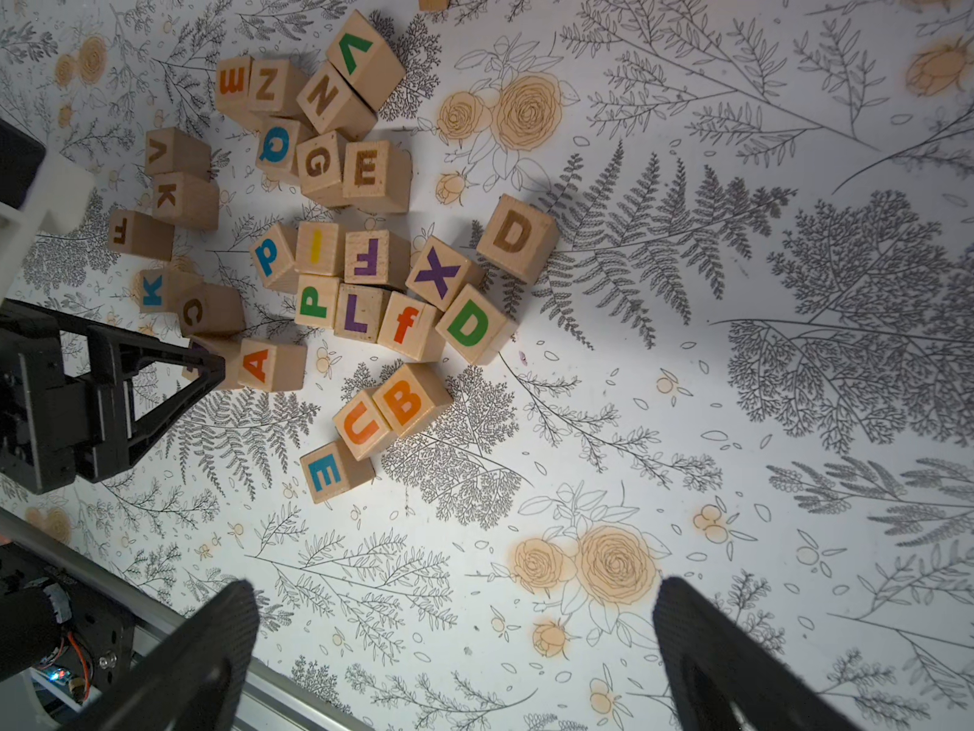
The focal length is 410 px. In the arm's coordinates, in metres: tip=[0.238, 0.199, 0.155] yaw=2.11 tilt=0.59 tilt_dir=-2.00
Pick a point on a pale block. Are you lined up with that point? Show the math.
Pale block: pixel (475, 328)
Going straight down, the gripper lands at: (545, 469)
Gap right in the image ≈ -0.032 m
Gap up in the image ≈ 0.071 m
Image right, in the arm's axes = (cos(yaw), sin(yaw)) = (cos(2.11), sin(2.11)) = (-0.513, 0.858)
Image up, in the arm's axes = (-sin(yaw), cos(yaw)) = (-0.858, -0.513)
Move = gap right × image right + gap up × image up = -0.032 × (-0.513, 0.858) + 0.071 × (-0.858, -0.513) = (-0.045, -0.064) m
Goal = tip + move = (0.238, 0.199) + (-0.045, -0.064) = (0.193, 0.135) m
Length of the move = √((-0.045)² + (-0.064)²) = 0.078 m
Lined up (within 0.02 m)? 0.078 ≥ 0.02, so no
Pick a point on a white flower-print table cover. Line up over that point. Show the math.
White flower-print table cover: pixel (747, 412)
Going straight down, the gripper lands at: (545, 469)
Gap right in the image ≈ 0.096 m
Gap up in the image ≈ 0.034 m
Image right, in the arm's axes = (cos(yaw), sin(yaw)) = (cos(2.11), sin(2.11)) = (-0.513, 0.858)
Image up, in the arm's axes = (-sin(yaw), cos(yaw)) = (-0.858, -0.513)
Move = gap right × image right + gap up × image up = 0.096 × (-0.513, 0.858) + 0.034 × (-0.858, -0.513) = (-0.078, 0.065) m
Goal = tip + move = (0.238, 0.199) + (-0.078, 0.065) = (0.160, 0.264) m
Length of the move = √((-0.078)² + 0.065²) = 0.102 m
Lined up before moving (within 0.02 m)? 0.102 ≥ 0.02, so no
